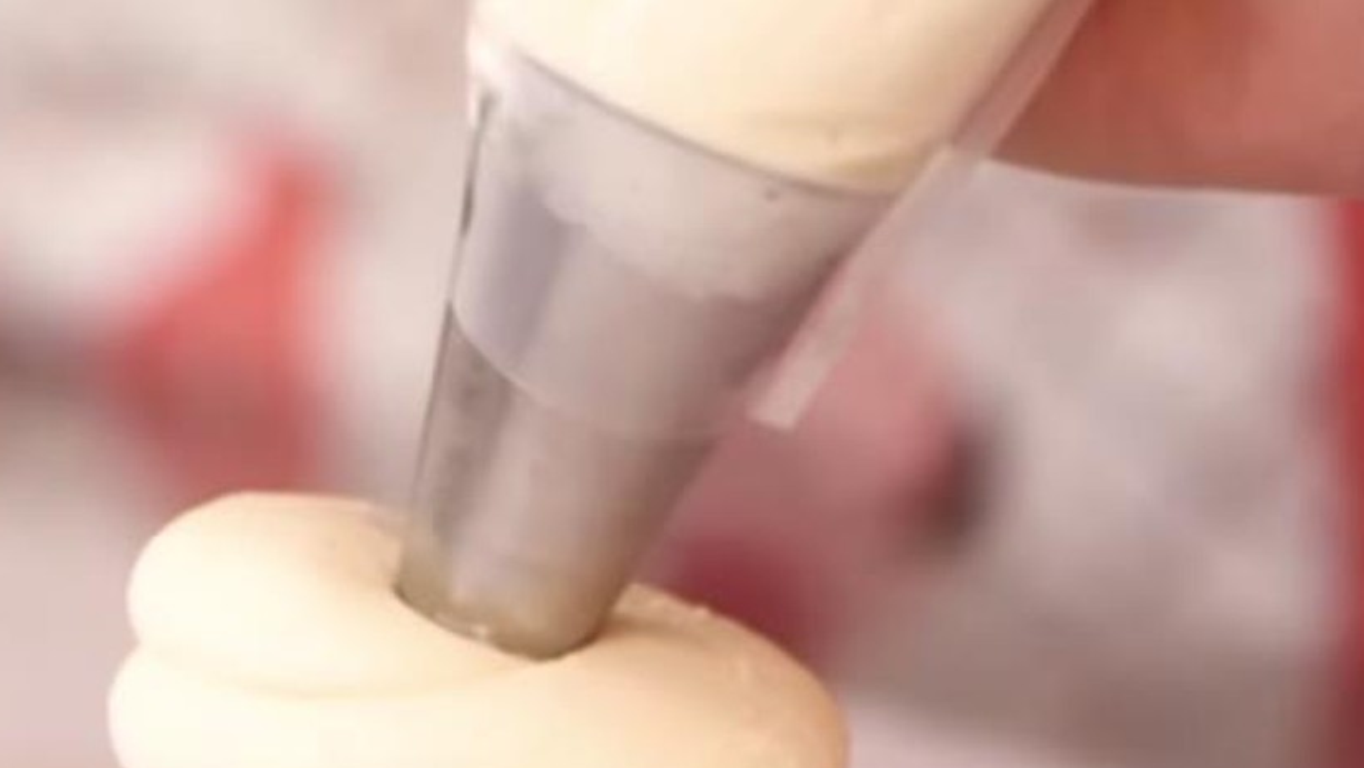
the frosting swirl distance from lens	0.554 m
sensor-to-piping tip @ (593, 347) distance	0.543 m
the frosting swirl @ (440, 706) ↔ the piping tip @ (593, 347) distance	0.036 m
Euclidean the spot at (755, 337)–the spot at (544, 684)	0.039 m
the spot at (337, 615) / the spot at (473, 474) distance	0.018 m
the spot at (473, 474) distance from lens	0.560 m
the spot at (544, 684) distance to camera	0.557 m
sensor-to-spot at (755, 337) distance	0.541 m
